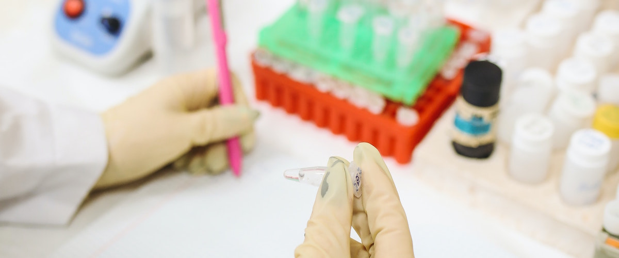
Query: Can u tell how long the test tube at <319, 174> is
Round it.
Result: ~4 cm
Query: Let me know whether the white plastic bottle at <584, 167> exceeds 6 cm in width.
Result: no
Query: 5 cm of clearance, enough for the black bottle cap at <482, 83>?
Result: yes
